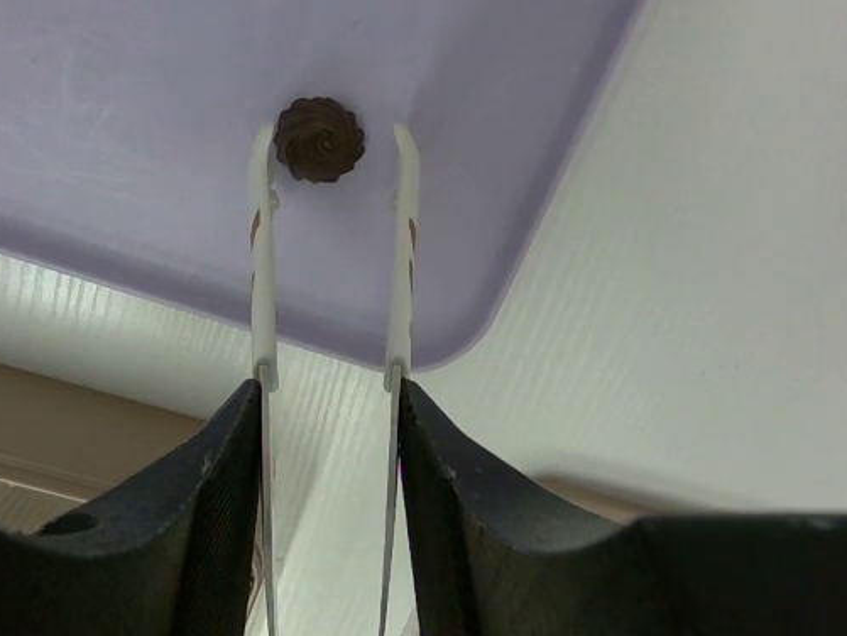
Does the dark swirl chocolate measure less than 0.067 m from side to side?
yes

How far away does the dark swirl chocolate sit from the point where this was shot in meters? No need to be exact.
0.21 m

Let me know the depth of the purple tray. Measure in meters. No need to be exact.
0.22 m

